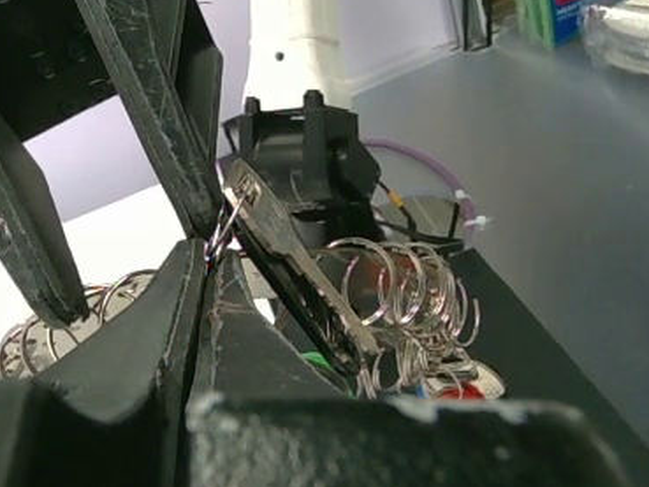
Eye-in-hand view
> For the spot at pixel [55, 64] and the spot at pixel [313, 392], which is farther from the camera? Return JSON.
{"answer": "spot at pixel [55, 64]"}
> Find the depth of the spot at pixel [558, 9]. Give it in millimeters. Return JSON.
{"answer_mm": 709}
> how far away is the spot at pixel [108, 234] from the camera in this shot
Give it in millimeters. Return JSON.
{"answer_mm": 701}
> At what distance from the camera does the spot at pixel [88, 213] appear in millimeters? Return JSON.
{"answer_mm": 809}
